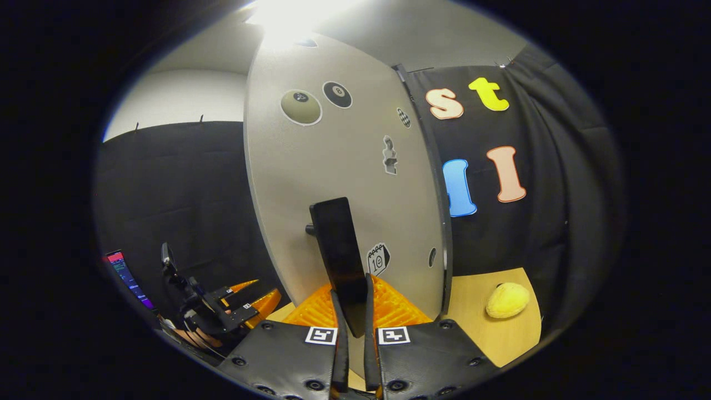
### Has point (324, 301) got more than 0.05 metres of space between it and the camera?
Yes.

